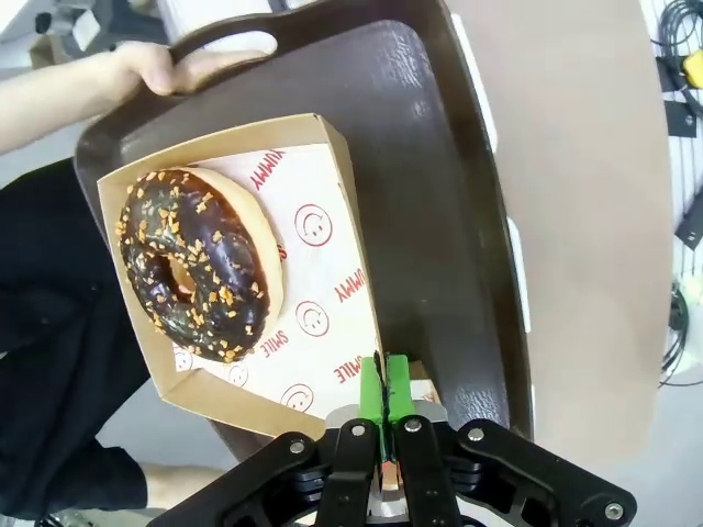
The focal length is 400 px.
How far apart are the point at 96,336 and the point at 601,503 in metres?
0.57

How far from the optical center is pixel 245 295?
5.96 inches

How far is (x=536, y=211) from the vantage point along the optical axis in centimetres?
44.9

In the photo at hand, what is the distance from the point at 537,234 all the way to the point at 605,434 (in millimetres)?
435

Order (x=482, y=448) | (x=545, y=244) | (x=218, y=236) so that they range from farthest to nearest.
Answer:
1. (x=545, y=244)
2. (x=218, y=236)
3. (x=482, y=448)

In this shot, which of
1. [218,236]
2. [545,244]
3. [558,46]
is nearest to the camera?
[218,236]

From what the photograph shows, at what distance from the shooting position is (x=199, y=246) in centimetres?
14.7

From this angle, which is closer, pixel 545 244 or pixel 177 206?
pixel 177 206

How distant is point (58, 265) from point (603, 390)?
841mm

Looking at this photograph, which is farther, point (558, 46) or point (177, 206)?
point (558, 46)

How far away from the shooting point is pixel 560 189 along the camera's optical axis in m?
0.43

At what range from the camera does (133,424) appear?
7.655 ft

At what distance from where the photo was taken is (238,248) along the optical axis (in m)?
0.15

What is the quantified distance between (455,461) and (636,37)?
51.9 centimetres

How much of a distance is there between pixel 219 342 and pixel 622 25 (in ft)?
1.74

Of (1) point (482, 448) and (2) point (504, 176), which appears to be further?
(2) point (504, 176)

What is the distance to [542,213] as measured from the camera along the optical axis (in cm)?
44.9

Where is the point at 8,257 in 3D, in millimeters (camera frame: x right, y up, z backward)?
(-430, 14, -367)

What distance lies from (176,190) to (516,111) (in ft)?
1.30

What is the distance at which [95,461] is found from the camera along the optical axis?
16.30 inches

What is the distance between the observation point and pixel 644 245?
0.44 meters

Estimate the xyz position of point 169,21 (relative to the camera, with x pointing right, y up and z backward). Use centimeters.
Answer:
(-22.5, 30.8, -39.4)

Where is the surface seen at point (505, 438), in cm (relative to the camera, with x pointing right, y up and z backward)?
(4.2, -4.6, -9.6)
